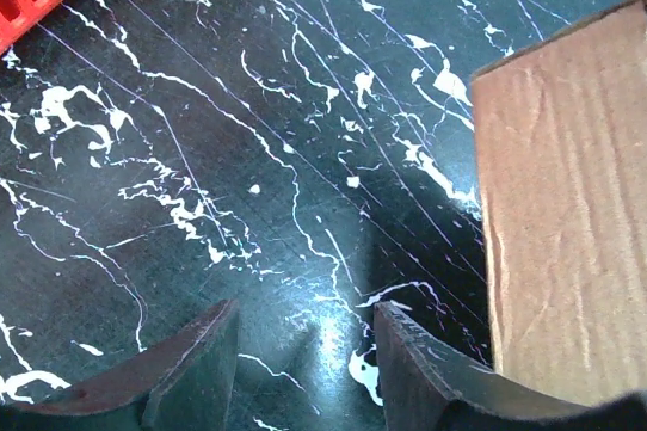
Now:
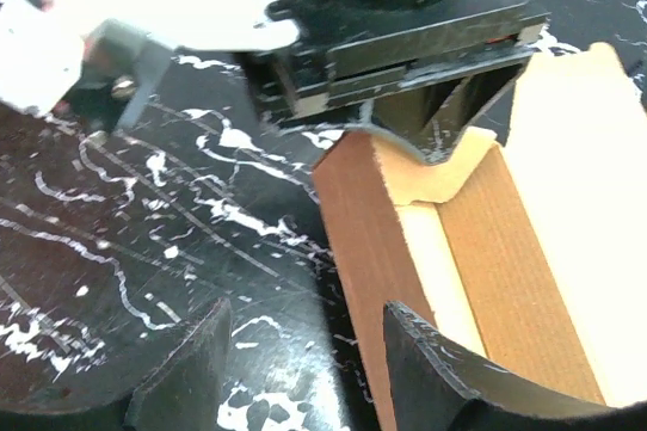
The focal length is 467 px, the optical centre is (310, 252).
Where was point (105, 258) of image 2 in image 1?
[286, 164]
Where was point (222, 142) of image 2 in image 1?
[436, 84]
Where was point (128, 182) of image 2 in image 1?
[330, 91]
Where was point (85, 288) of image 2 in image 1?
[258, 187]
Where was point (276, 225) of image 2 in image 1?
[466, 192]
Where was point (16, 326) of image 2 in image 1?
[182, 201]
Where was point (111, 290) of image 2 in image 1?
[283, 199]
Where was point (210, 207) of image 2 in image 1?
[406, 148]
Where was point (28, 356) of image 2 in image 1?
[187, 234]
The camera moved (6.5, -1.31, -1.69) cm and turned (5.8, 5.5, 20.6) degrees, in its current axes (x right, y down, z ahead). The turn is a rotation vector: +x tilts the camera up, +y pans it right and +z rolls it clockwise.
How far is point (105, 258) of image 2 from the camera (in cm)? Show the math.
Same point in image 1: (286, 164)
Lens distortion: small
Corrected for the turn = (286, 164) rotated by (-5.8, -5.5, -20.6) degrees = (221, 232)
Parallax in x = 221 - 105 = 116 px
Pixels from centre = 221 - 310 = -89 px
Depth = (focal length * move right - pixels from centre * move ahead) / parallax = (467 * 6.5 - (-89) * (-1.69)) / 116 = (3035.5 - 150.41) / 116 = 2885.09 / 116 = 24.9 cm
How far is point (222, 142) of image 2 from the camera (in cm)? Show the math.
Same point in image 1: (436, 84)
Lens distortion: small
Corrected for the turn = (436, 84) rotated by (-5.8, -5.5, -20.6) degrees = (331, 113)
Parallax in x = 331 - 222 = 109 px
Pixels from centre = 331 - 310 = 21 px
Depth = (focal length * move right - pixels from centre * move ahead) / parallax = (467 * 6.5 - 21 * (-1.69)) / 109 = (3035.5 - (-35.49)) / 109 = 3070.99 / 109 = 28.2 cm
